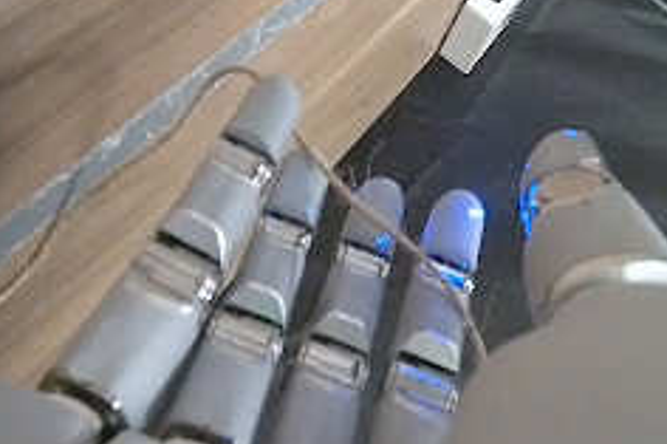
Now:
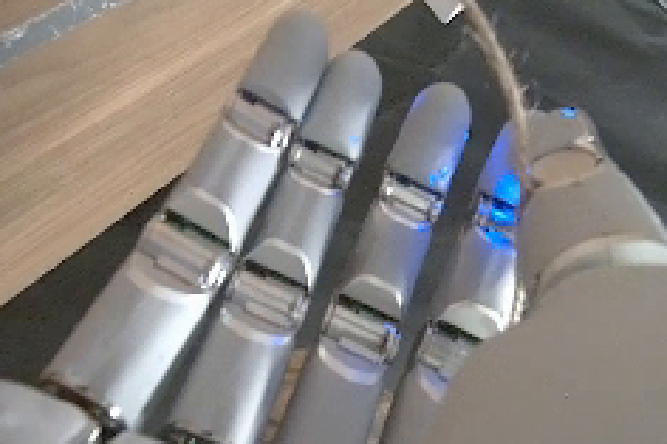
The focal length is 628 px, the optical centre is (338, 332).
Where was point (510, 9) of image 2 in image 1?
[524, 48]
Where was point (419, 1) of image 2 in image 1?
[437, 57]
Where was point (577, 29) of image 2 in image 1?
[596, 55]
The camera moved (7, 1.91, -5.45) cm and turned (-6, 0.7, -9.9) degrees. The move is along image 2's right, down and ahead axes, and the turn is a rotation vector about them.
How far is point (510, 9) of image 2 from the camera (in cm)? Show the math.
In image 1: (524, 48)
Lens distortion: small, but non-square pixels can throw off triangulation
Estimated depth ≈ 86.1 cm
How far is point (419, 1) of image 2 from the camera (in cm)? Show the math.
In image 1: (437, 57)
Lens distortion: small, but non-square pixels can throw off triangulation
Estimated depth ≈ 80.0 cm
